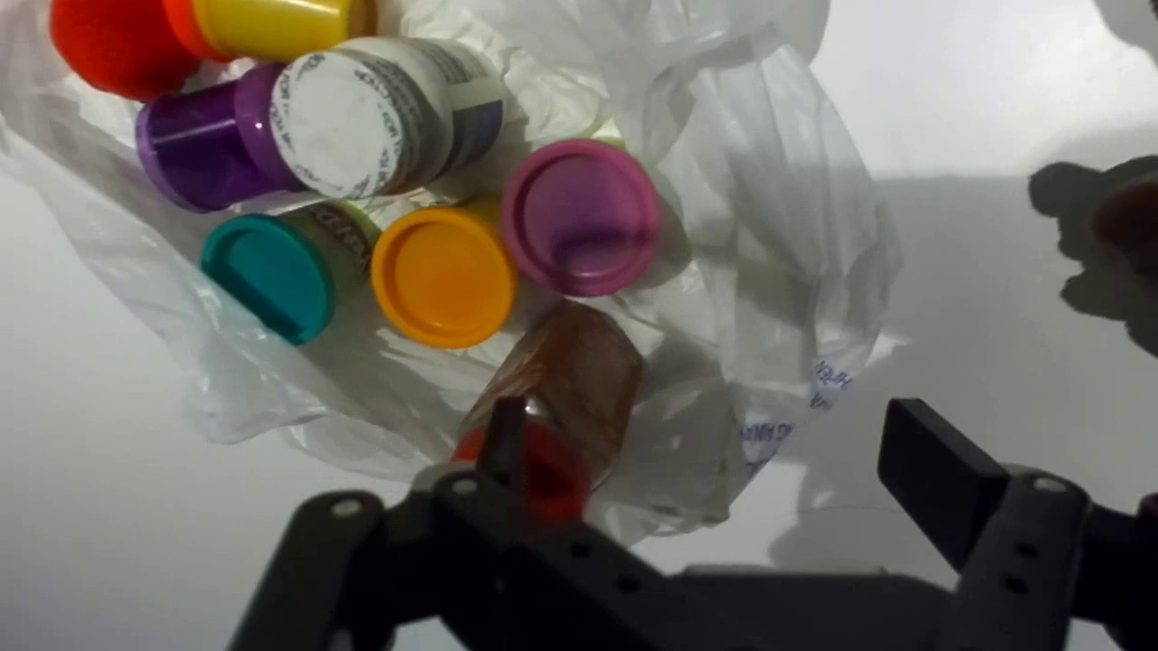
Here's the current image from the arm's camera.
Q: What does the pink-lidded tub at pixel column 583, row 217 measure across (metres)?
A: 0.052
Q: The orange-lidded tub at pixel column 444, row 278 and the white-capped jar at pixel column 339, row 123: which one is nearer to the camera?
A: white-capped jar
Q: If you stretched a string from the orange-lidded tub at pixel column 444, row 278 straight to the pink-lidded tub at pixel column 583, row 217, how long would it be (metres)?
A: 0.055
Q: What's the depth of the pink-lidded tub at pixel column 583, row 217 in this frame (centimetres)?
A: 21.2
